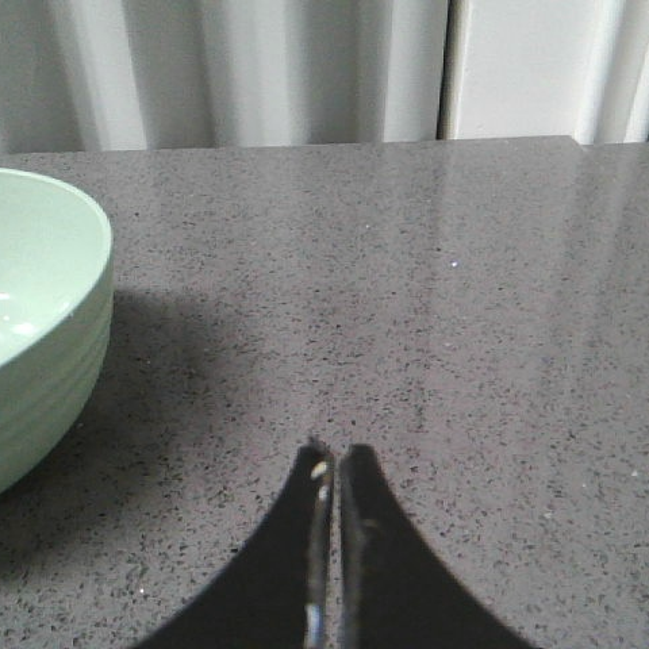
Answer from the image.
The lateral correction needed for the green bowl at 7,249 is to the left.
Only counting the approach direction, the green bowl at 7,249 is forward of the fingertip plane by 24.0 centimetres.
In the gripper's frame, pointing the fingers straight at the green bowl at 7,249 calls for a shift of 17.0 centimetres to the left and 2.1 centimetres down.
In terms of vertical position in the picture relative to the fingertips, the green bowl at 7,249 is further up.
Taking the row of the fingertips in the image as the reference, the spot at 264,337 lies above it.
